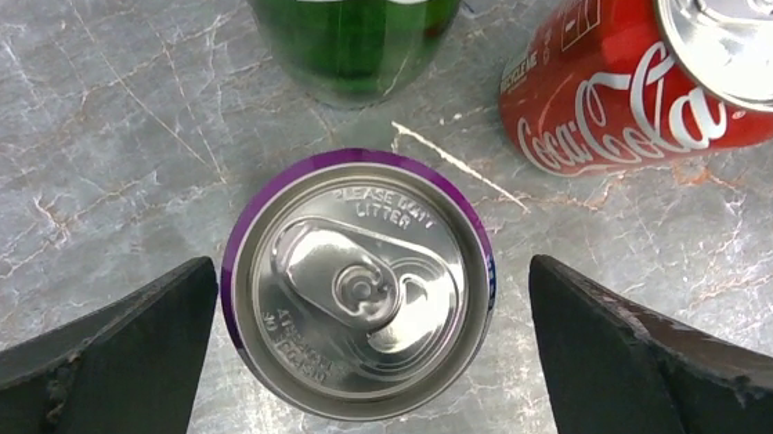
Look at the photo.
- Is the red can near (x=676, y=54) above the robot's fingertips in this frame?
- Yes.
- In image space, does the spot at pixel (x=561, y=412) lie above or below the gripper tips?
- Below.
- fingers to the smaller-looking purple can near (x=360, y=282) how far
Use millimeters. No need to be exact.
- 37 millimeters.
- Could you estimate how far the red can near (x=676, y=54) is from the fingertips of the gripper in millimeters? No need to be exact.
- 90 millimeters.
